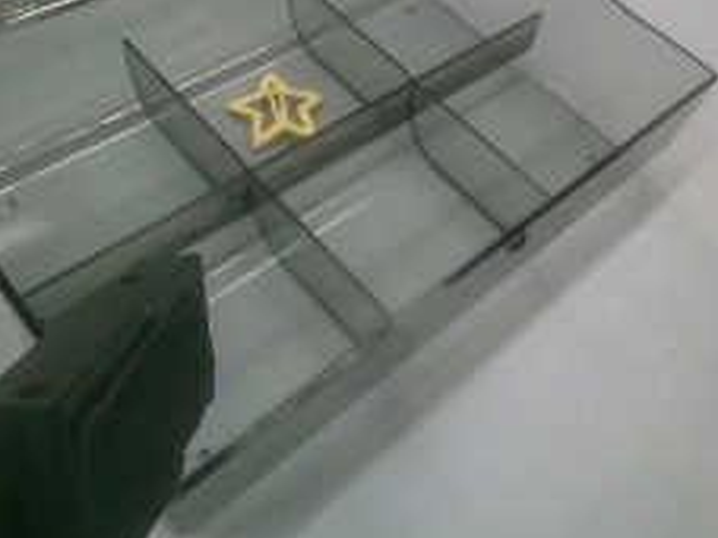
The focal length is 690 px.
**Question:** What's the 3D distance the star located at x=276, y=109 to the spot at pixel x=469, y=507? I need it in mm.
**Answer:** About 131mm.

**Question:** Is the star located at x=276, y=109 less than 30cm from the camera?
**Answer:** Yes.

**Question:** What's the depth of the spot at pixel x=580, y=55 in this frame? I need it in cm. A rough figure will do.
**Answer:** Somewhere near 22cm.

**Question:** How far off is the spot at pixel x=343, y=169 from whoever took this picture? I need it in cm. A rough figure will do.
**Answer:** Approximately 21cm.

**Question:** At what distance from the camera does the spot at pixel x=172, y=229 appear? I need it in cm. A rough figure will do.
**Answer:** I'd estimate 17cm.

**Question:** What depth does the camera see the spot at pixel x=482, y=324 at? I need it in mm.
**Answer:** Roughly 190mm.

